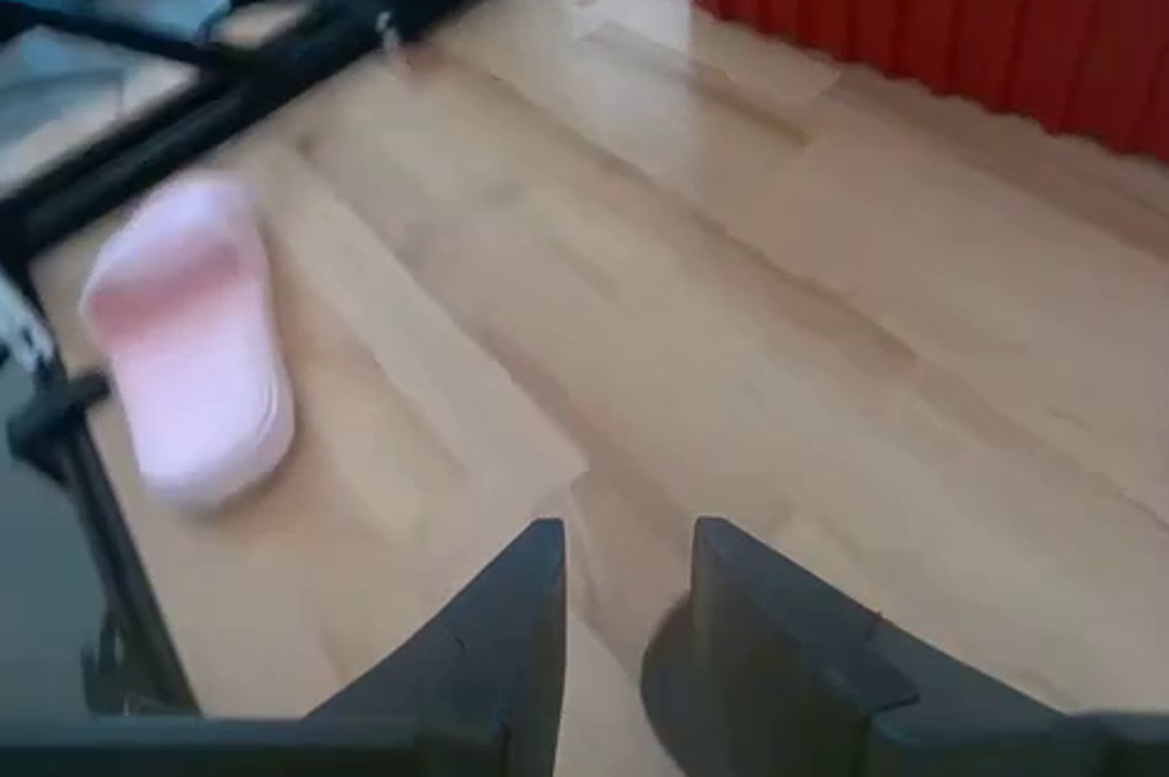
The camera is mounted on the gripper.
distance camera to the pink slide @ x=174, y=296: 43.9 cm
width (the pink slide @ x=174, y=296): 9.2 cm
